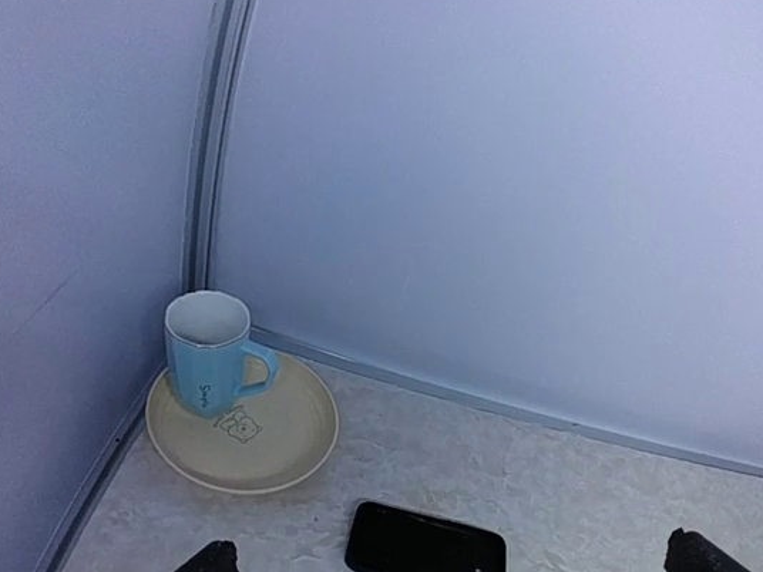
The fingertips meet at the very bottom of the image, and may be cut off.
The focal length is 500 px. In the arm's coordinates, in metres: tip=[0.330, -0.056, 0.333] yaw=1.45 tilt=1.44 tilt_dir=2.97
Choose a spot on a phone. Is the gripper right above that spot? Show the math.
Phone: pixel (399, 545)
Where the gripper would land: below the image
Offset right in the image: about 0.063 m
Offset up in the image: about 0.194 m
Image right, in the arm's axes = (cos(yaw), sin(yaw)) = (cos(1.45), sin(1.45)) = (0.121, 0.993)
Image up, in the arm's axes = (-sin(yaw), cos(yaw)) = (-0.993, 0.121)
Move = offset right * image right + offset up * image up = 0.063 * (0.121, 0.993) + 0.194 * (-0.993, 0.121) = (-0.185, 0.086) m
Target = tip + move = (0.330, -0.056) + (-0.185, 0.086) = (0.145, 0.030) m
Distance to move = sqrt((-0.185)^2 + 0.086^2) = 0.204 m
Lined up (within 0.02 m)? 0.204 >= 0.02, so no
